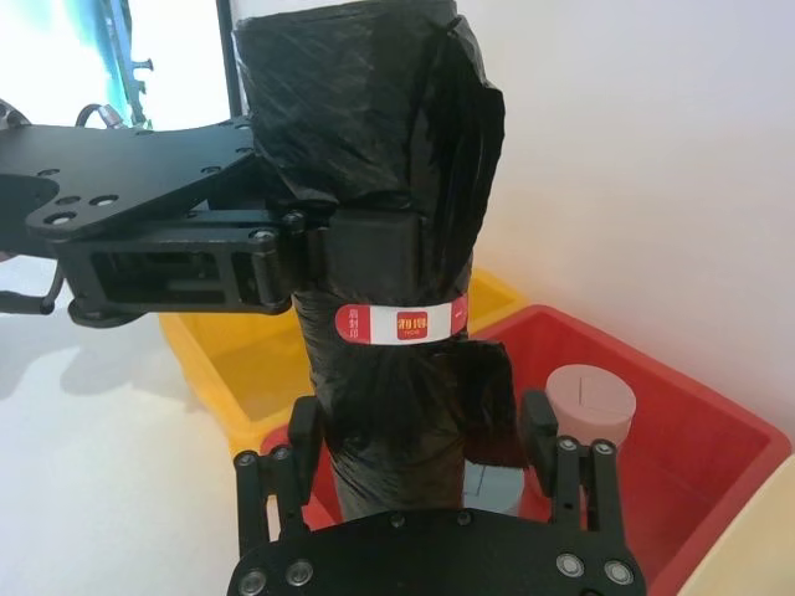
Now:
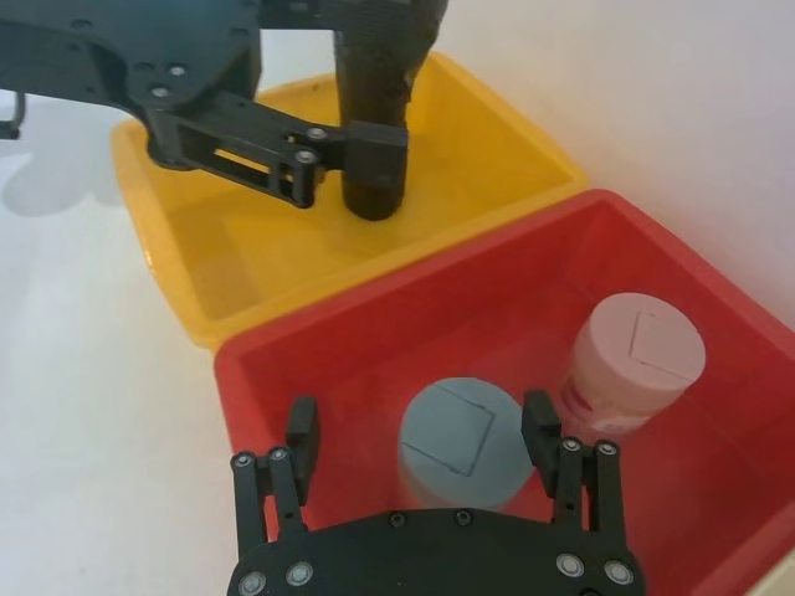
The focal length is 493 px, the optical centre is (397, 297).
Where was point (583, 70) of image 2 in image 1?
[507, 228]
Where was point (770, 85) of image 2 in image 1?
[629, 220]
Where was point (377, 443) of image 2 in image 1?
hidden
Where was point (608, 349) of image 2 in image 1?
[563, 403]
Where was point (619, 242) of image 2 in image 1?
[560, 342]
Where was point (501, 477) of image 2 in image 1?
[502, 494]
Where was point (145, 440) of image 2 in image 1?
[184, 553]
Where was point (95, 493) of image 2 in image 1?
out of view
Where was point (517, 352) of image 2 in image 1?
hidden
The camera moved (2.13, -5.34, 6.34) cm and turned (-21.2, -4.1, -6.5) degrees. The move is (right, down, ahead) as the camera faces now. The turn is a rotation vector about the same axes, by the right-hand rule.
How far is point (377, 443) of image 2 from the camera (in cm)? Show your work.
Match in image 1: hidden, so can't triangulate
Estimated depth ≈ 25.8 cm
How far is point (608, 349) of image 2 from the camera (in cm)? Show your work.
Match in image 1: (563, 403)
Lens distortion: small
Corrected for the turn = (563, 403) rotated by (21.2, 4.1, 6.5) degrees = (597, 239)
Shift in y = 239 − 349 = -110 px
Pixels from centre = 239 − 297 = -58 px
Depth = (focal length × move down − pixels from centre × move ahead) / shift = (493 × (-5.34) − (-58) × 6.34) / (-110) = (-2632.62 − (-367.72)) / (-110) = -2264.9 / (-110) = 20.6 cm
